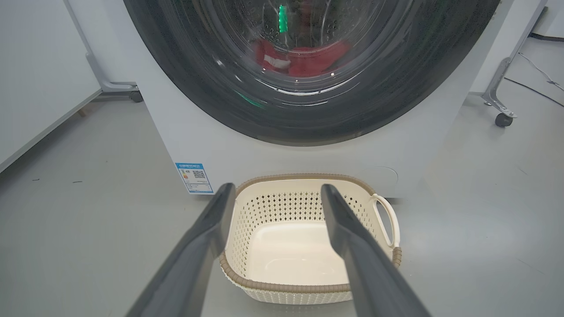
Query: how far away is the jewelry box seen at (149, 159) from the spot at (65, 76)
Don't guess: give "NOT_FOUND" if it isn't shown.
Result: NOT_FOUND
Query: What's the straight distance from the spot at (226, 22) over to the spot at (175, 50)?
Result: The distance is about 9.1 cm.
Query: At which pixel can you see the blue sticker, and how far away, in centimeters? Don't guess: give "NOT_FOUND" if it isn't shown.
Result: (194, 177), 52.9 cm
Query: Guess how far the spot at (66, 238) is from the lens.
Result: Roughly 47.0 cm.
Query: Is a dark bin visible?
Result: No.
